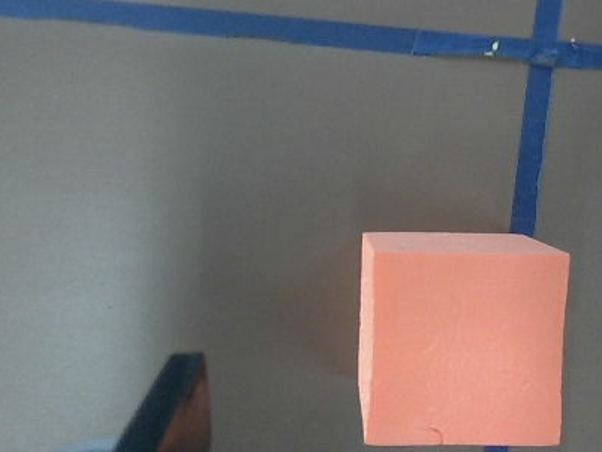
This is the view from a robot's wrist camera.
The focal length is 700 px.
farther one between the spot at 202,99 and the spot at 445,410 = the spot at 202,99
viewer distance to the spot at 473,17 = 26 centimeters
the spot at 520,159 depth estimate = 27 centimeters
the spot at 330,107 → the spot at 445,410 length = 12 centimeters
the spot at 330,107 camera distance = 27 centimeters
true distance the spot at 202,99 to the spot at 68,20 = 6 centimeters
